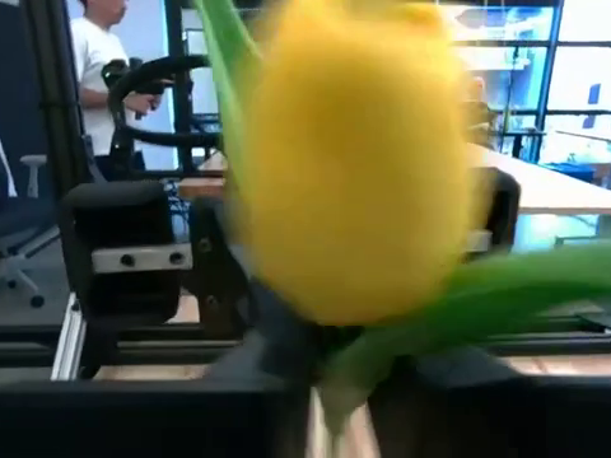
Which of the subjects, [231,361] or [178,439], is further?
[231,361]

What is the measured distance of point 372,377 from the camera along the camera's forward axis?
76 millimetres

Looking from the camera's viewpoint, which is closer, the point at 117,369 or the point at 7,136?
the point at 117,369

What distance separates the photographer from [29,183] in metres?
2.79

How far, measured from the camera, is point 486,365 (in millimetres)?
62

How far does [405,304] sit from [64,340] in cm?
52.2

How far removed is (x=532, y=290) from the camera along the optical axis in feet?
0.21

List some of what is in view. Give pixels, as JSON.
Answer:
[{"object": "stem", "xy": [332, 382]}]

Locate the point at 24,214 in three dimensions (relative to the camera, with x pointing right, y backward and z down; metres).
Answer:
(-1.687, -2.455, -0.088)

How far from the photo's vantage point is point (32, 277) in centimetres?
263.8

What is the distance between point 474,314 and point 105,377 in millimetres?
551

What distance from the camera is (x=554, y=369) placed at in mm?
528

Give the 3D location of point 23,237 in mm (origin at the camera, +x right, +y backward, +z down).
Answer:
(-1686, -2443, 49)

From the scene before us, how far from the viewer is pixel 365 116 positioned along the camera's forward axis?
0.07 metres

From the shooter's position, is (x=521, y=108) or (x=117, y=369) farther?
(x=521, y=108)

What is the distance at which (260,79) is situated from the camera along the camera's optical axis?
0.07 m
